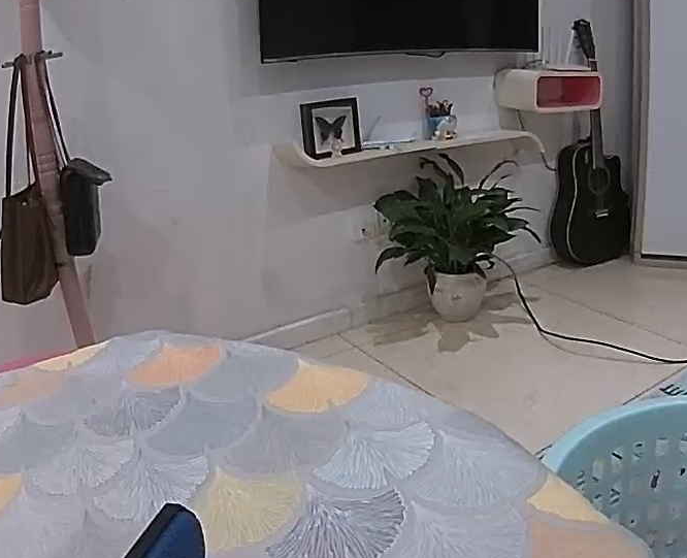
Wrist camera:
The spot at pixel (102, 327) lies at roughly 5.7 feet from the camera.
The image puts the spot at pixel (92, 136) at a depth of 5.3 feet.
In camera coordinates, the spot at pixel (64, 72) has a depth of 5.0 feet.
